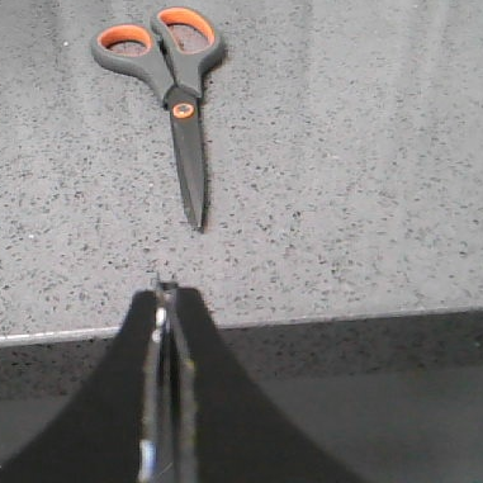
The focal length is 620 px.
**Question:** Along the approach axis only, how far from the fingertips to the scissors at (159, 57)? I need it in cm.
**Answer:** 26.6 cm

**Question:** Gripper-to-scissors at (159, 57) alignment offset, please. I need it in cm.
**Answer:** 0.2 cm to the left; 0.2 cm up

